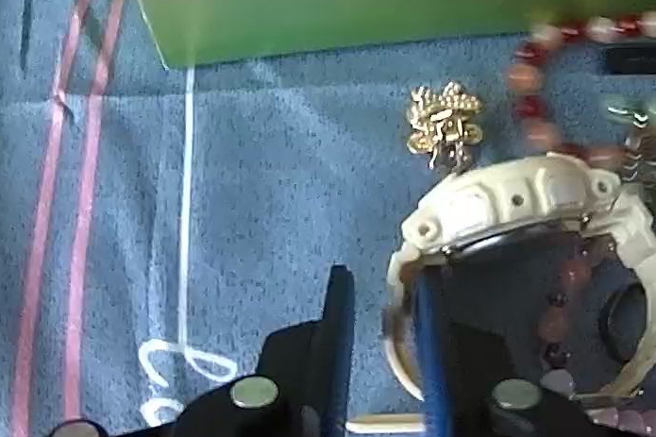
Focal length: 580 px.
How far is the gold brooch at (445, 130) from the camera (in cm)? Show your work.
True size: about 2.2 cm
Endpoints: (445, 85), (445, 162)
Size in pixels = 162 - 85 = 77 px
Distance from the camera = focal length * true size / size in pixels = 580 * 2.2 / 77 = 16.6 cm
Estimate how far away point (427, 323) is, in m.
0.100
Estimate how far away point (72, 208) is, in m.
0.150
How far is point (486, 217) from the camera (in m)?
0.114
